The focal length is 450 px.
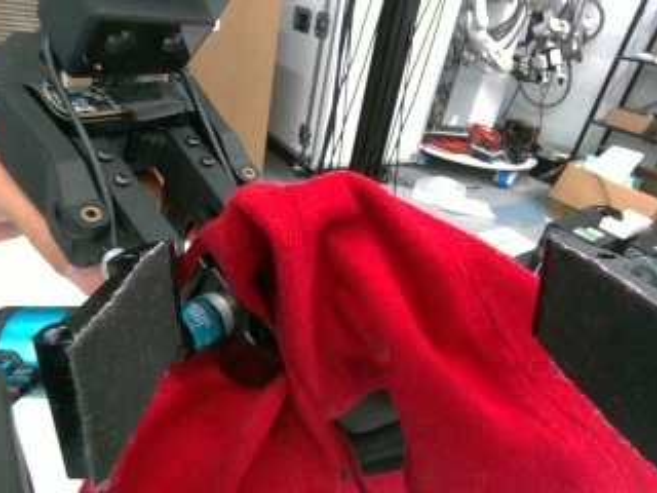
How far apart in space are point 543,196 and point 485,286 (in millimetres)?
3048

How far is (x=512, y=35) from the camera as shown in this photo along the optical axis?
108.02 inches

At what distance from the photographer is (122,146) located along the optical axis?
5.99 inches

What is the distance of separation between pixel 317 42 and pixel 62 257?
213.6 centimetres

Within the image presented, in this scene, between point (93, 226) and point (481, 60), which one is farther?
point (481, 60)

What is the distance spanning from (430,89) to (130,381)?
8.120ft

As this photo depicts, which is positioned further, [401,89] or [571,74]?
[571,74]

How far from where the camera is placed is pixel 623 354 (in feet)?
0.251

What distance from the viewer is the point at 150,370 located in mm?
81

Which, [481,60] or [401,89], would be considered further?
[481,60]

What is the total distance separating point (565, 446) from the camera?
0.323 ft

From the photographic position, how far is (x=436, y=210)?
2.349 meters

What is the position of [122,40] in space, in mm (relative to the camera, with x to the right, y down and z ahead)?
(-67, -67, 140)

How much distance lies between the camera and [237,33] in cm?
172.1

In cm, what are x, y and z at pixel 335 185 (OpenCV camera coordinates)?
(0.2, -1.4, 10.6)

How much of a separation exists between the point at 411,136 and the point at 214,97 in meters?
1.134

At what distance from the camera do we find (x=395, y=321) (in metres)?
0.096

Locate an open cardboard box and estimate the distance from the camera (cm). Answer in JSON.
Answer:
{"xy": [629, 194], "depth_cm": 222.3}
